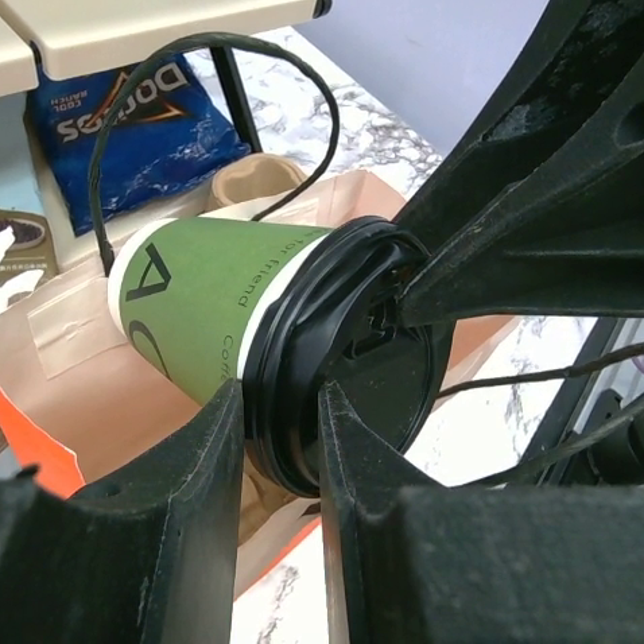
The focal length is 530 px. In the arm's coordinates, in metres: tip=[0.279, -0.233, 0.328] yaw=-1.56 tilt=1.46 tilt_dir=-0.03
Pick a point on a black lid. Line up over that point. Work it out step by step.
Black lid: at (348, 368)
Spot straight below the gripper: (282, 393)
Offset right in the image ≈ 0.017 m
Offset up in the image ≈ 0.008 m
Image right, in the arm's axes = (cos(yaw), sin(yaw)) = (cos(-1.56), sin(-1.56)) = (0.011, -1.000)
Image up, in the arm's axes = (-sin(yaw), cos(yaw)) = (1.000, 0.011)
Move = offset right * image right + offset up * image up = 0.017 * (0.011, -1.000) + 0.008 * (1.000, 0.011) = (0.008, -0.017) m
New position = tip + move = (0.279, -0.233) + (0.008, -0.017) = (0.287, -0.250) m
Length of the move = sqrt(0.008^2 + (-0.017)^2) = 0.019 m
Already lined up (within 0.02 m)? 0.019 < 0.02, so yes
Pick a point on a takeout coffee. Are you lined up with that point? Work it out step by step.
Takeout coffee: at (208, 301)
Spot straight below the gripper: (282, 393)
Offset right in the image ≈ -0.024 m
Offset up in the image ≈ 0.029 m
Image right, in the arm's axes = (cos(yaw), sin(yaw)) = (cos(-1.56), sin(-1.56)) = (0.011, -1.000)
Image up, in the arm's axes = (-sin(yaw), cos(yaw)) = (1.000, 0.011)
Move = offset right * image right + offset up * image up = -0.024 * (0.011, -1.000) + 0.029 * (1.000, 0.011) = (0.029, 0.024) m
New position = tip + move = (0.279, -0.233) + (0.029, 0.024) = (0.308, -0.209) m
Length of the move = sqrt(0.029^2 + 0.024^2) = 0.038 m
Lined up (within 0.02 m)? 0.038 >= 0.02, so no
